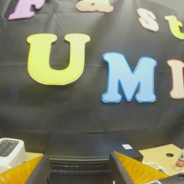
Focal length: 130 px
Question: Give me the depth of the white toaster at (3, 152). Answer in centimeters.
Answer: 37.6 cm

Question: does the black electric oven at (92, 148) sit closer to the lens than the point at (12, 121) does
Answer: yes

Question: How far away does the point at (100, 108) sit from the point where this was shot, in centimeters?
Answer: 73.1 cm

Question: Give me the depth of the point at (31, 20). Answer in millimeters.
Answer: 638 mm

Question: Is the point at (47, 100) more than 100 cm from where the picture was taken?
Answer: no

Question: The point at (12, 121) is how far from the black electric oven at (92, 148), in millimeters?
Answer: 487 mm

